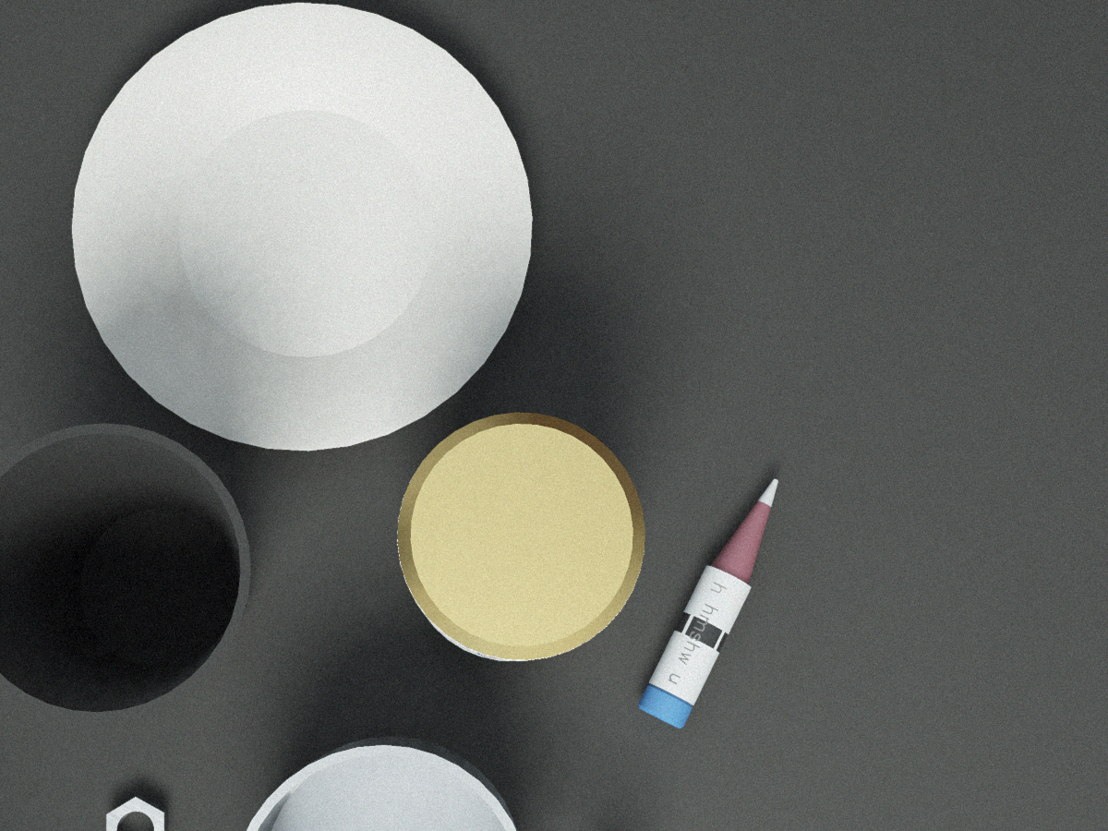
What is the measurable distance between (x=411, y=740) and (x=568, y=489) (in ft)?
0.404

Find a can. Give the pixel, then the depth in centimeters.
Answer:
(521, 536), 56.6 centimeters

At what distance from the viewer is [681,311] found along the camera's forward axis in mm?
690

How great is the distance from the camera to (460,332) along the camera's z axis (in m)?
0.671

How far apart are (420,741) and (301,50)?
247 millimetres

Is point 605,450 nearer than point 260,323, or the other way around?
point 605,450

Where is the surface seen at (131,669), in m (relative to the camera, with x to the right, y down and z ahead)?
(-0.142, 0.086, 0.644)

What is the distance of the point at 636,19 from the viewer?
27.68 inches

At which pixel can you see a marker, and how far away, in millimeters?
(706, 620), 658 millimeters

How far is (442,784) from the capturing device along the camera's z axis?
660 mm

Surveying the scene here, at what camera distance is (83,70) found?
691mm

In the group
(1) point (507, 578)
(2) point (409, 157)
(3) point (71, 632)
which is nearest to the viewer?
(1) point (507, 578)

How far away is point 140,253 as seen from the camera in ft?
2.206

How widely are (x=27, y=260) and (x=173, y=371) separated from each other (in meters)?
0.070

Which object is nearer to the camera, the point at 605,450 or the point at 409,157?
the point at 605,450

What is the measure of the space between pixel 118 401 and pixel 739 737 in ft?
0.816

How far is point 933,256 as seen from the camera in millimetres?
697

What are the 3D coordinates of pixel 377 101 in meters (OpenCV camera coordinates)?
(-0.063, -0.113, 0.686)

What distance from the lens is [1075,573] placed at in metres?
0.684
